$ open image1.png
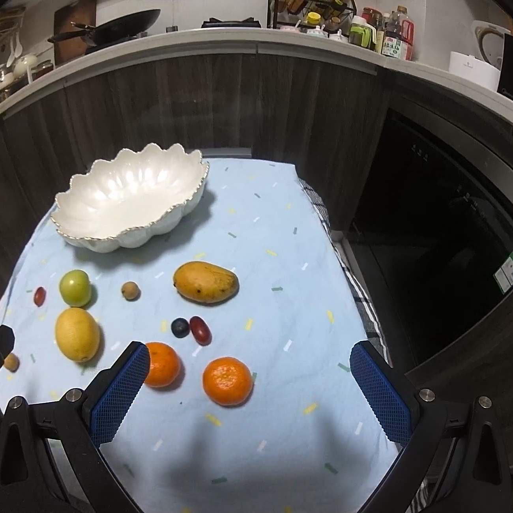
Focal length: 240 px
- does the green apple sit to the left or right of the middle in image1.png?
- Left.
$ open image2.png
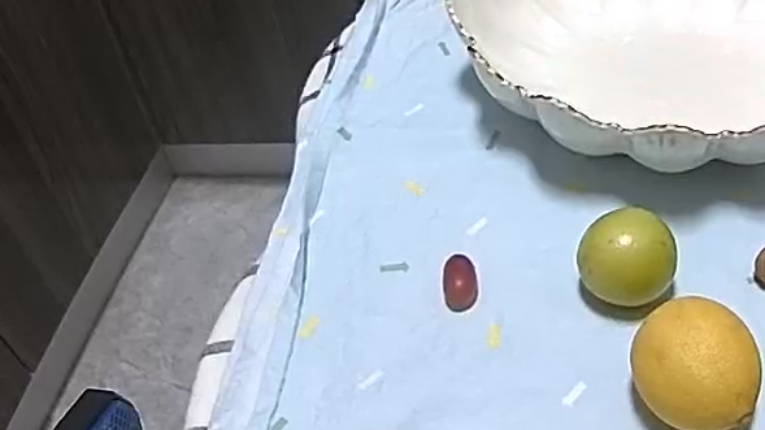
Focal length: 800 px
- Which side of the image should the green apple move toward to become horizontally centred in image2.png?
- Left.
